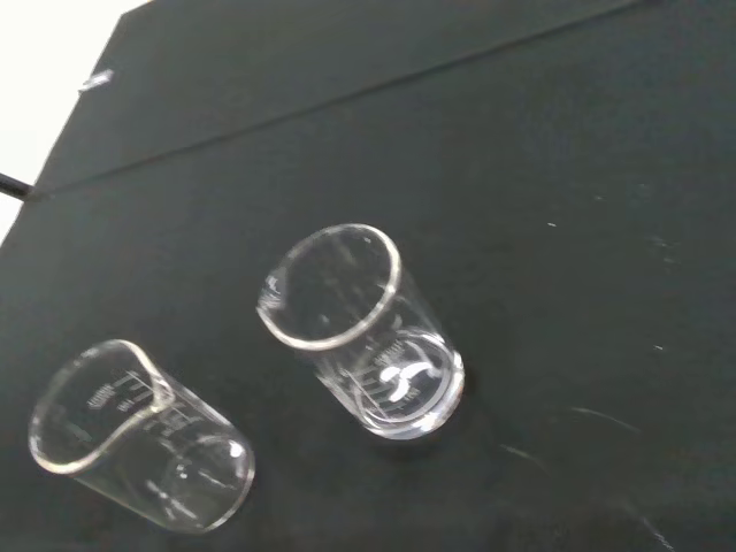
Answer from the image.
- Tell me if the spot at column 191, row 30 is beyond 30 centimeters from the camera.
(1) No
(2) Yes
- 2
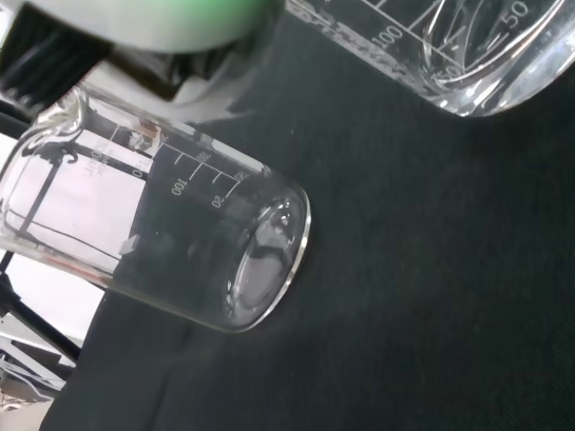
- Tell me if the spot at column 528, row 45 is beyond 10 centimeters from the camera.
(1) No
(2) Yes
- 2
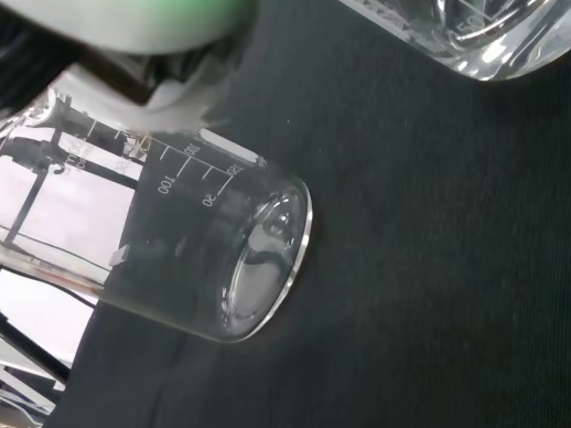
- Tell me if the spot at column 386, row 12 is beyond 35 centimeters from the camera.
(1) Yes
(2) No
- 2
